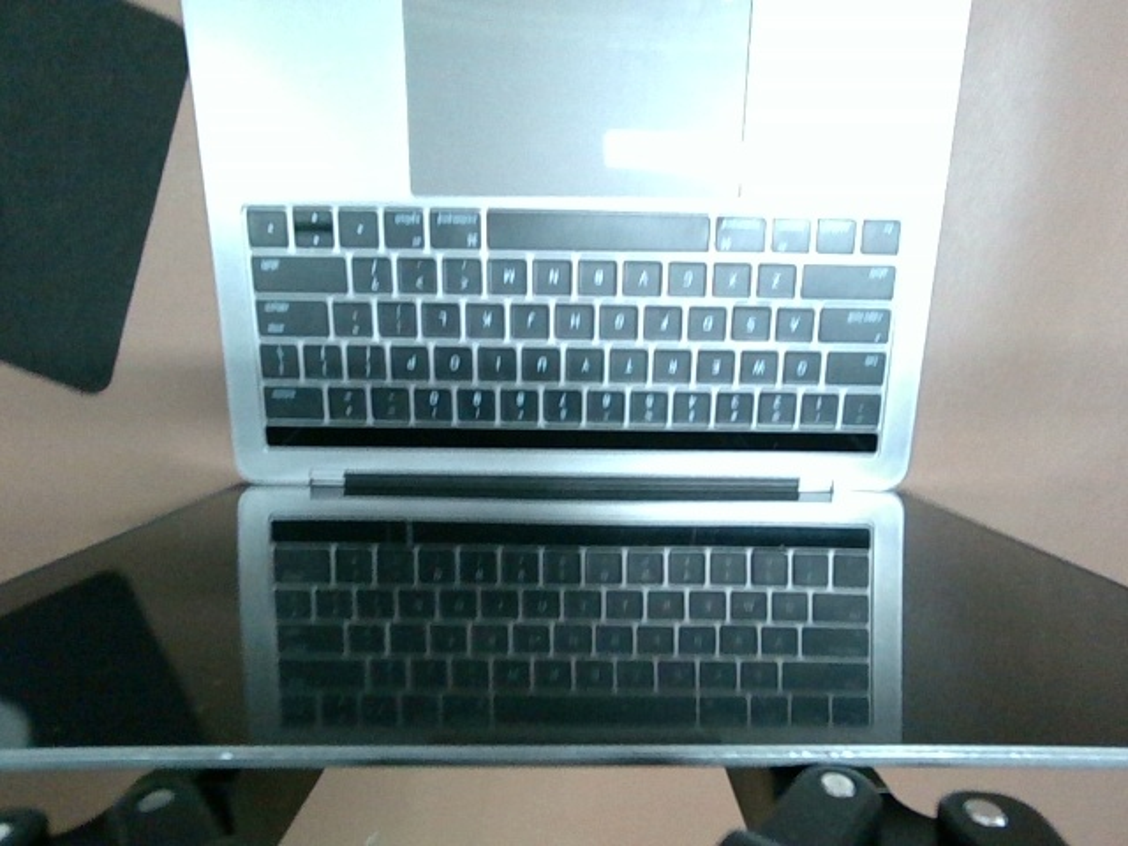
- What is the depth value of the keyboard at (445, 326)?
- About 11.4 inches from the camera.
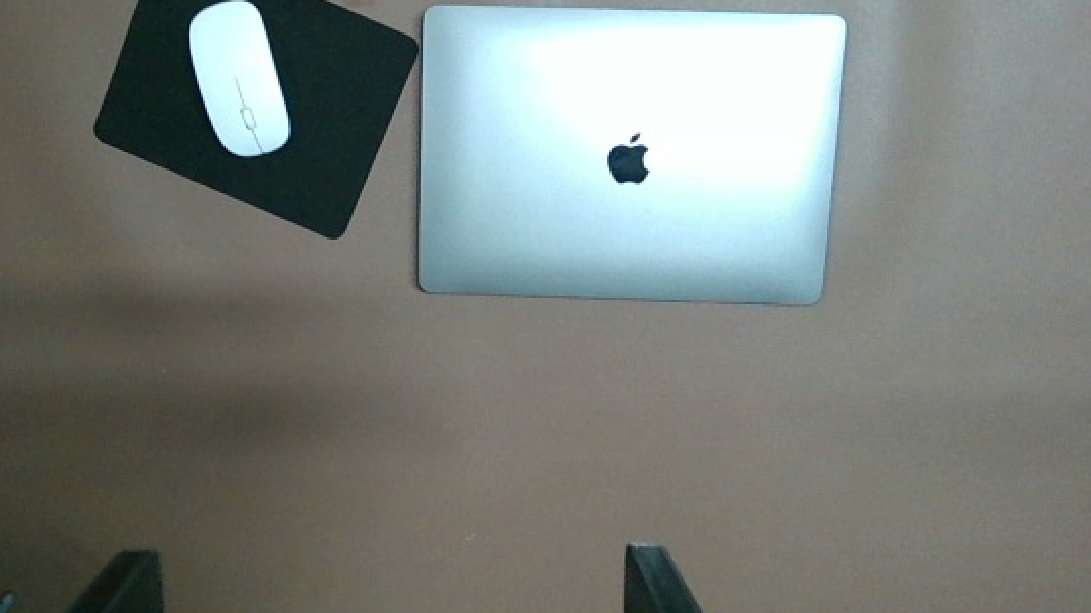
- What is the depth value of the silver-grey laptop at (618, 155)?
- About 22.7 inches from the camera.
